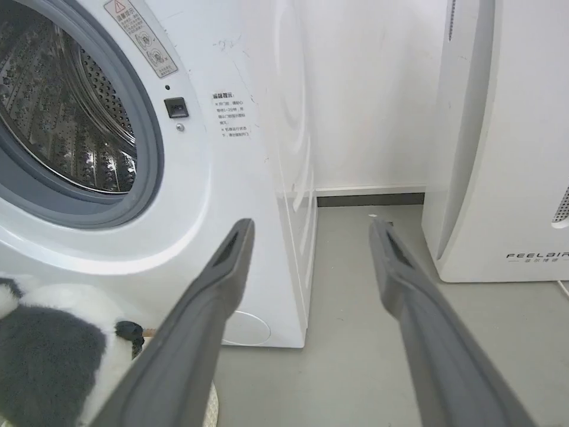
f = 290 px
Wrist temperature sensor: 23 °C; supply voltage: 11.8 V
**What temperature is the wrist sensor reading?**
The wrist sensor reads 23 °C.

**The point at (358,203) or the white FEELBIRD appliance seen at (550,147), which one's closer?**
The white FEELBIRD appliance seen at (550,147) is the nearer one.

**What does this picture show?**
A two-fingered grey gripper is held over a grey floor, with a white front-loading machine and a plush item on the left and another white appliance on the right.

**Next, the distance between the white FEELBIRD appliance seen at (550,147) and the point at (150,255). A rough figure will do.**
It comes to 65 centimeters.

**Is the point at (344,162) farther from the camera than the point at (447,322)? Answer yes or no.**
yes

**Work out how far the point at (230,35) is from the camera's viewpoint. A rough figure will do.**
Looks like 27 centimeters.

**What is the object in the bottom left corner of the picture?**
It is a fluffy grey and white item that looks like a plush toy.

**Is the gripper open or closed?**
The gripper is open.

